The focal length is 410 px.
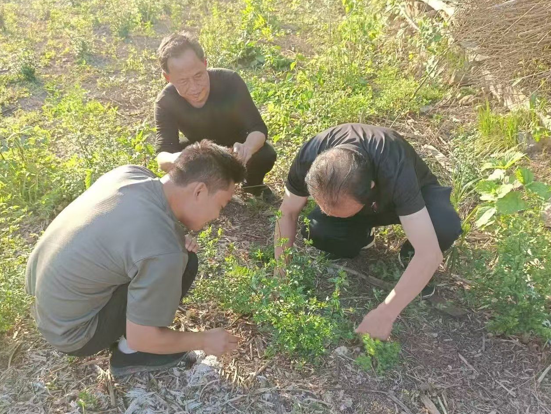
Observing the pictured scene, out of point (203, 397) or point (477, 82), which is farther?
point (477, 82)

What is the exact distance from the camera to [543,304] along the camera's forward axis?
233 cm

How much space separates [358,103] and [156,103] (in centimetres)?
184

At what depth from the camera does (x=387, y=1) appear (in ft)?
19.1

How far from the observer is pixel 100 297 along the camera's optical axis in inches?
75.5

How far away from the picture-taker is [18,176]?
11.6ft

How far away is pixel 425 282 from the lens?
2170mm

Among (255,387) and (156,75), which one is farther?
(156,75)

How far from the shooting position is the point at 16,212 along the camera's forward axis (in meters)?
3.23

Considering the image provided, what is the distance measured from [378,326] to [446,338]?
574 mm

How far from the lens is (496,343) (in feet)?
8.00

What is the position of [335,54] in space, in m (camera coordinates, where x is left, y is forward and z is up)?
(-0.72, 4.95, 1.81)

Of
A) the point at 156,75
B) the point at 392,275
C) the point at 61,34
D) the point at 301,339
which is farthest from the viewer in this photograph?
the point at 61,34

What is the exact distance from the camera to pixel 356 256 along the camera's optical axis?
3.01 metres

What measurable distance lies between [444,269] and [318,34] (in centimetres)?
446

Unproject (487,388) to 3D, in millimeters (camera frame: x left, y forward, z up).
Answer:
(-1168, 2233, -1002)

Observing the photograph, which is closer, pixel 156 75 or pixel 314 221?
pixel 314 221

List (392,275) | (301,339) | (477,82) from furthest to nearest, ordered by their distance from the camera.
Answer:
(477,82) > (392,275) > (301,339)

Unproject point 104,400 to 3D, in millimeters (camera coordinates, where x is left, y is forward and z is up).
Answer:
(905, 2180, -1021)

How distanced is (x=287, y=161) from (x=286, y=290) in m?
1.91

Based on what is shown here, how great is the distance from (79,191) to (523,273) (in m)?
3.22

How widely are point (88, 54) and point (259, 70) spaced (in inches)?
106

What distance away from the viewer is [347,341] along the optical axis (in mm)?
2413
